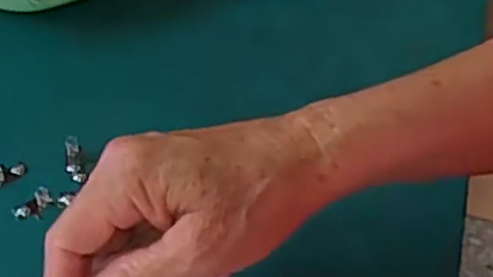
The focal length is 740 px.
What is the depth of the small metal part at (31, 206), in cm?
37.8
